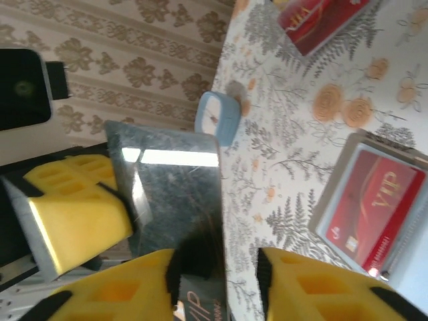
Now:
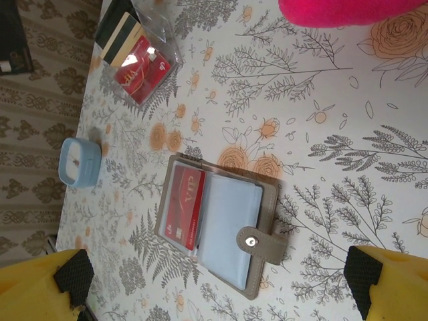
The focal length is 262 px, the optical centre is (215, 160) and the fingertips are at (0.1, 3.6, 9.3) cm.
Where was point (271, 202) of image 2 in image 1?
out of view
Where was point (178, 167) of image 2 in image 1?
[367, 154]
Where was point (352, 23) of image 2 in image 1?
out of view
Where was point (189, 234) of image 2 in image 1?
[373, 253]
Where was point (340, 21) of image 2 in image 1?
out of view
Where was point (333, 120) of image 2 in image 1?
out of view
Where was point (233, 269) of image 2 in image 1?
out of view
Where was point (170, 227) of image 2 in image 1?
[338, 231]
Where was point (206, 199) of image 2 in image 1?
[419, 215]
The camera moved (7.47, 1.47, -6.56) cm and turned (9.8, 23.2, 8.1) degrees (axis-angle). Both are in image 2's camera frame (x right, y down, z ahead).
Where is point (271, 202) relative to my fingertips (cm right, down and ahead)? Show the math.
Match in image 1: out of view, so can't triangulate
Depth by eye ≈ 21.9 cm
Right of the camera = (x − centre x) × depth ÷ focal length = (271 − 215) × 21.9 ÷ 262 = 4.7 cm
Down from the camera = (y − centre y) × depth ÷ focal length = (202 − 160) × 21.9 ÷ 262 = 3.5 cm
Offset = (right, down, depth) − fingertips = (4.7, 3.5, 21.9) − (0.1, 3.6, 9.3) = (4.6, -0.1, 12.6) cm
Between the fingers? no
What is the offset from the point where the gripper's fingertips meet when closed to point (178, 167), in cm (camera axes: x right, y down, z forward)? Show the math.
Match in image 1: (367, 154)
Lens distortion: small
With the camera's turn undone = (367, 154) rotated by (-9.8, -23.2, -8.1) degrees = (248, 186)
Disparity in x = 248 − 178 = 70 px
Pixels from centre = 248 − 215 = 33 px
Depth = (focal length × move right − pixels from centre × move ahead) ÷ disparity = (262 × 7.47 − 33 × (-6.56)) ÷ 70 = (1957.14 − (-216.48)) ÷ 70 = 2173.62 ÷ 70 = 31.1 cm
Right of the camera = (x − centre x) × depth ÷ focal length = (178 − 215) × 31.1 ÷ 262 = -4.4 cm
Down from the camera = (y − centre y) × depth ÷ focal length = (167 − 160) × 31.1 ÷ 262 = 0.8 cm
Offset = (right, down, depth) − fingertips = (-4.4, 0.8, 31.1) − (0.1, 3.6, 9.3) = (-4.5, -2.8, 21.8) cm
Between the fingers? no
